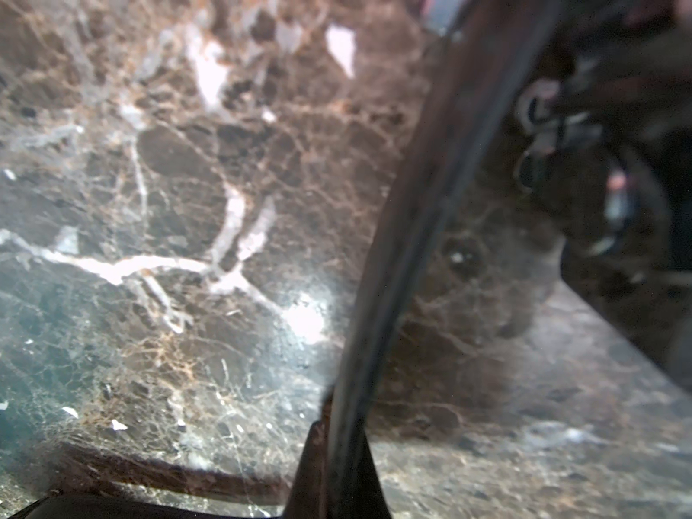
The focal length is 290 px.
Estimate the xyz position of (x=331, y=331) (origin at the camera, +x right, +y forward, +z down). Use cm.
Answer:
(-0.4, 8.4, 1.9)

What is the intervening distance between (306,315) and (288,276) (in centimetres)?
1.2

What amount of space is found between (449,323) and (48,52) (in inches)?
4.80

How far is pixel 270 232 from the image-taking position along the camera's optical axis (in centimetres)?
7.7

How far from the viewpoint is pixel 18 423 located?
0.478ft

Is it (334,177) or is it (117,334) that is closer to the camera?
(334,177)

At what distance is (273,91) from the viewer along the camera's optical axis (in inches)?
2.56

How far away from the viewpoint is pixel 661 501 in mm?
81

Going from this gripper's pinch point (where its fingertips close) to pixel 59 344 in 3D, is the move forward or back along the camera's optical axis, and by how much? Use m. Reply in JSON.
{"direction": "forward", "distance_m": 0.020}

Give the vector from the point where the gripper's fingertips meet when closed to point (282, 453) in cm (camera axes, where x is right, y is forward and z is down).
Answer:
(-2.0, 1.3, 1.6)

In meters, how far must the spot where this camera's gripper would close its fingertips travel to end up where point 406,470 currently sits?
0.027

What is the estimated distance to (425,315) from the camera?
0.076 m

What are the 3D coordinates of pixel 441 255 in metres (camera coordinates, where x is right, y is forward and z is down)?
(0.022, 0.070, -0.001)

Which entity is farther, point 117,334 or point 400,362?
point 117,334

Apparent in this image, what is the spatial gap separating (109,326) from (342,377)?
0.089 meters

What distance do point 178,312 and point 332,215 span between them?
0.063 meters

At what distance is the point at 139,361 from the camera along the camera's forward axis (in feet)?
0.350

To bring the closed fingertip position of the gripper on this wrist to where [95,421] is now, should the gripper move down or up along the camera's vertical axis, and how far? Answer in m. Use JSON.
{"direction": "down", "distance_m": 0.018}

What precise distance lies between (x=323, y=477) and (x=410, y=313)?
43mm

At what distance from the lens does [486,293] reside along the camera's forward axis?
7.1 centimetres

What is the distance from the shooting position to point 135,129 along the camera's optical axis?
7.5 cm

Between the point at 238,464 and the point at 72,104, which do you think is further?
the point at 238,464

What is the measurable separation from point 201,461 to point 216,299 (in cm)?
8.0

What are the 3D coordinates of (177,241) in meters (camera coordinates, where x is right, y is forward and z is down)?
(-0.050, 0.084, -0.005)

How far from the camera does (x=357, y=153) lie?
0.066 meters
